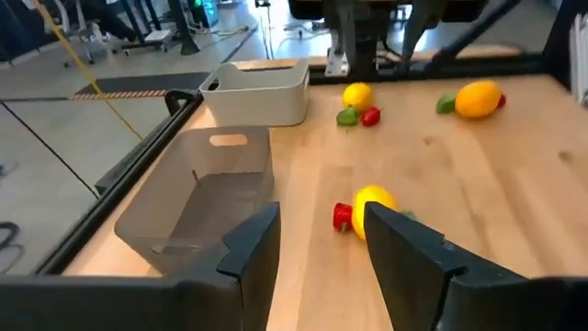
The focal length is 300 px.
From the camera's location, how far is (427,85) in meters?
0.605

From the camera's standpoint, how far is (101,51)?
4.402 meters

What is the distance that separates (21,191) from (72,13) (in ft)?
11.178

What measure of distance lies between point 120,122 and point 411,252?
2.928m

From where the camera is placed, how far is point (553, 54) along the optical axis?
558 millimetres

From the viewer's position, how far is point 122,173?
1.572 feet

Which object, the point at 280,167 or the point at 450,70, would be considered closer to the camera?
the point at 280,167

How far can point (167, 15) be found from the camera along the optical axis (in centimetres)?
452.3

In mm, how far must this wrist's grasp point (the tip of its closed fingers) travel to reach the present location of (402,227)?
34

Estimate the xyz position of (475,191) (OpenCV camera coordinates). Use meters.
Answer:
(0.230, 0.029, 0.381)

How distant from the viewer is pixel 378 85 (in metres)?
0.638

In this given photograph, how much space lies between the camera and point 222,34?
13.807 feet

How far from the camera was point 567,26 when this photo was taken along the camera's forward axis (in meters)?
0.528

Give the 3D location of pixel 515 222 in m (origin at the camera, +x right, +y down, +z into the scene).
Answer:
(0.252, 0.061, 0.339)

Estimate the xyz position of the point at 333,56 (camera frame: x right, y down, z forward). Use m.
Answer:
(0.089, -0.275, 0.730)

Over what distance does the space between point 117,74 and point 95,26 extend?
1435 millimetres

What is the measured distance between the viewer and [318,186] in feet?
1.400

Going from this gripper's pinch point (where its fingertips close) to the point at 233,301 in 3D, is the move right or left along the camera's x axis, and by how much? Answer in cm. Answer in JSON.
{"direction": "left", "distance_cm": 2.2}

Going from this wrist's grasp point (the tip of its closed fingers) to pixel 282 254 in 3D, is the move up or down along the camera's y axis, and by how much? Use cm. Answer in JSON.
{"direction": "down", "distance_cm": 8.1}

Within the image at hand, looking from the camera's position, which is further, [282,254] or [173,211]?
[173,211]

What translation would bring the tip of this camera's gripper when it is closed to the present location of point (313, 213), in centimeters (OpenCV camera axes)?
(1.2, 4.0, 28.0)

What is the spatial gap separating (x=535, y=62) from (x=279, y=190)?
57.6cm

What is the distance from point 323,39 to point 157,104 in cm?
196.8

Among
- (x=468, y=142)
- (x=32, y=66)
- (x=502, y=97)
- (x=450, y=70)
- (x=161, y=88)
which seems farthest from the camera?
(x=32, y=66)

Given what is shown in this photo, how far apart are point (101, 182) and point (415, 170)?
96.7cm

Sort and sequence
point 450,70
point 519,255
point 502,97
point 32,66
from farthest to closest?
point 32,66, point 450,70, point 502,97, point 519,255

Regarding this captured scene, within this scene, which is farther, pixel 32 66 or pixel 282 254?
pixel 32 66
